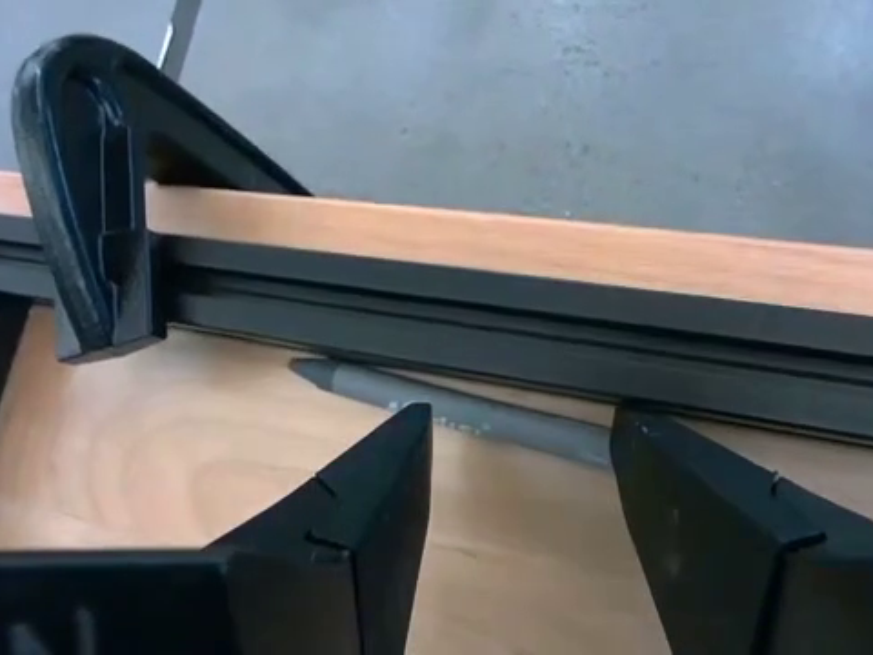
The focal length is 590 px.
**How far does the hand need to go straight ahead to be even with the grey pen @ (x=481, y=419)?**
1.4 centimeters

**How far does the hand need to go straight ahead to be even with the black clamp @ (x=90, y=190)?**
3.1 centimeters

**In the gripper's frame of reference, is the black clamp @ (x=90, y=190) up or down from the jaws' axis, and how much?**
up: 4.1 centimeters

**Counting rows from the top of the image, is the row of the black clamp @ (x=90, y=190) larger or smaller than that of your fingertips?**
smaller

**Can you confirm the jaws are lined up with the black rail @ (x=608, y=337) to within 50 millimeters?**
yes

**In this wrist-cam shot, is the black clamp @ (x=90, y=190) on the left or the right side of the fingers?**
left

